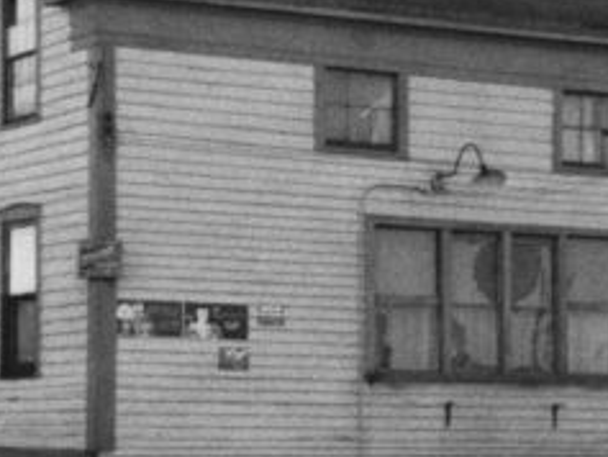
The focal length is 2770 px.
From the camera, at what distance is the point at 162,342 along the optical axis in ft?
97.3

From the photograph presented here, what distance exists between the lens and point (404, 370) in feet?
104

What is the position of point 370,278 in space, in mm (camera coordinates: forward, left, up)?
(31319, -752, -565)

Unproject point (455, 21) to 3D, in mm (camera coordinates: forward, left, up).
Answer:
(31852, -1740, 2378)

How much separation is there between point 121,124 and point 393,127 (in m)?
3.64

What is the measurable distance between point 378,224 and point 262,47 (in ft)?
8.09

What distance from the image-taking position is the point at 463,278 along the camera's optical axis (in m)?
32.2

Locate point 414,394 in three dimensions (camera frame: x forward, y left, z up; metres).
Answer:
(31.58, -1.25, -1.88)

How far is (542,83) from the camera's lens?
32.8 metres

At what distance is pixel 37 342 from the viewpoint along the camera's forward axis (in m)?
30.9

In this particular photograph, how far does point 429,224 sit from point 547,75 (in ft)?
8.26

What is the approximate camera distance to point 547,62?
1294 inches

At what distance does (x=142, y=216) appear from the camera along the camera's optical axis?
29.7m

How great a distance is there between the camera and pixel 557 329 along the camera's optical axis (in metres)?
32.7

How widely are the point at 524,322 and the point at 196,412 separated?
473 cm

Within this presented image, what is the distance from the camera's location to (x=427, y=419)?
1246 inches

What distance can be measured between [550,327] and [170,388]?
5.38 meters

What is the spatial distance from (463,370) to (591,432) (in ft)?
6.33
